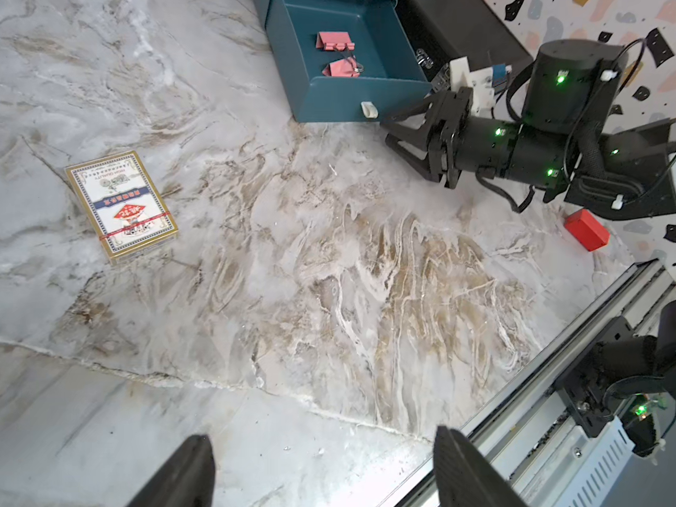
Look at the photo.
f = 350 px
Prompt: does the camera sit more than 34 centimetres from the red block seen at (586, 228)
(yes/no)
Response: yes

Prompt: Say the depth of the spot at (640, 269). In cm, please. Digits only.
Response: 65.7

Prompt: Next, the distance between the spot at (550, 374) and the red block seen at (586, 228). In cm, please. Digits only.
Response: 25.1

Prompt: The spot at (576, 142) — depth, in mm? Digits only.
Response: 339

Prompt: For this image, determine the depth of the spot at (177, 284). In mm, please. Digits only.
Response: 308

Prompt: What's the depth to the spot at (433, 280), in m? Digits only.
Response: 0.431

